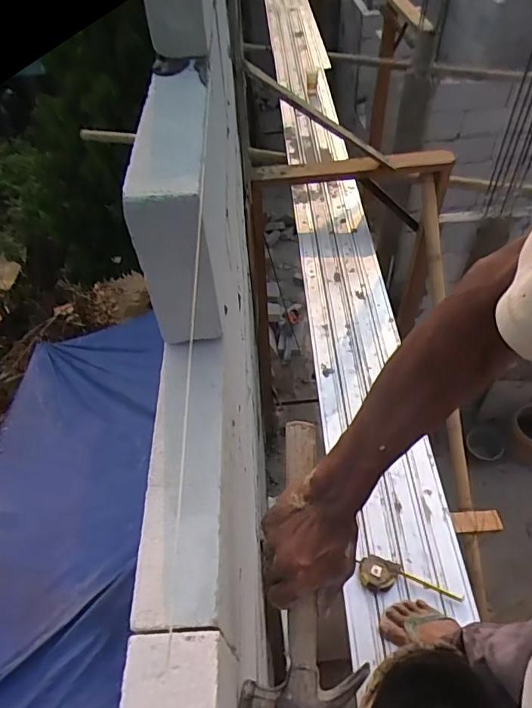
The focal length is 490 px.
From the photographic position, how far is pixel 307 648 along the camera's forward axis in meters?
0.498

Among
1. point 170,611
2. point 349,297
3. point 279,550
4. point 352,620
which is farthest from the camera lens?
point 349,297

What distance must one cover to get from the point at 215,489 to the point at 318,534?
4.36 inches

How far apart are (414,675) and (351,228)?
1.930m

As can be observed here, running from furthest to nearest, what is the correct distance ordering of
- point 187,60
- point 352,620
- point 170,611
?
point 352,620 → point 187,60 → point 170,611

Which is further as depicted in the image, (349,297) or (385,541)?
(349,297)

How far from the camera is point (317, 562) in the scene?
1.578 ft

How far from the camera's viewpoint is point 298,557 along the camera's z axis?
0.480 meters

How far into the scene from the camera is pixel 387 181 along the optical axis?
2676 millimetres

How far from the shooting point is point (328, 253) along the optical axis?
7.337ft

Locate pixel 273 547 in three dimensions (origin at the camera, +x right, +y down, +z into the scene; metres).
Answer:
(0.007, 0.195, 0.493)

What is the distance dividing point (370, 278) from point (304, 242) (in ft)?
1.294

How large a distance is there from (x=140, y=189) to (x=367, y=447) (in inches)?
13.24

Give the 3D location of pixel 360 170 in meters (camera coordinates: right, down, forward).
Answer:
(0.485, -0.945, 2.527)

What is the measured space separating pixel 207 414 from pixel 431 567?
100.0 cm

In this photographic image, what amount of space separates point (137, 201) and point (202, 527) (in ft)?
1.032

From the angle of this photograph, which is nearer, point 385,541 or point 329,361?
point 385,541

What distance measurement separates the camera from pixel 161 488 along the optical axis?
0.491 meters

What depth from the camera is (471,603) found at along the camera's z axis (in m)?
1.191

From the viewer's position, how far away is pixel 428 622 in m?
1.137

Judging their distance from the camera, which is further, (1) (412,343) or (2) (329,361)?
(2) (329,361)

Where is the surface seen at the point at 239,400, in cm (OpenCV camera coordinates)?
(-5.8, 10.3, 108.5)

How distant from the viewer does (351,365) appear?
1722 millimetres
